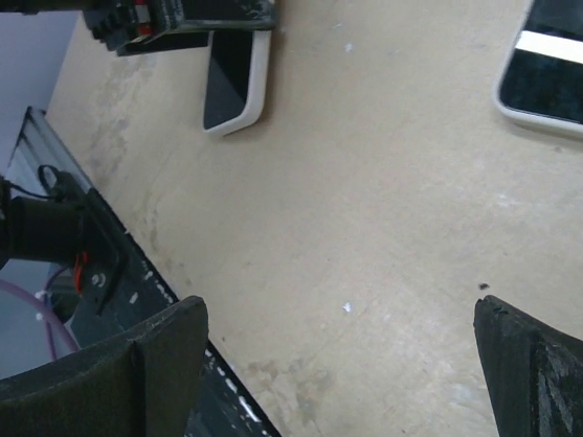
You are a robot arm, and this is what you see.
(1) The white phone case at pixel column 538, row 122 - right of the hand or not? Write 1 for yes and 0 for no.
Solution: 1
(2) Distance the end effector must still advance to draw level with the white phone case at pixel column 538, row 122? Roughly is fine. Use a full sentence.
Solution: Depth-wise, along the approach, the white phone case at pixel column 538, row 122 lies in front of the fingers by 4 in.
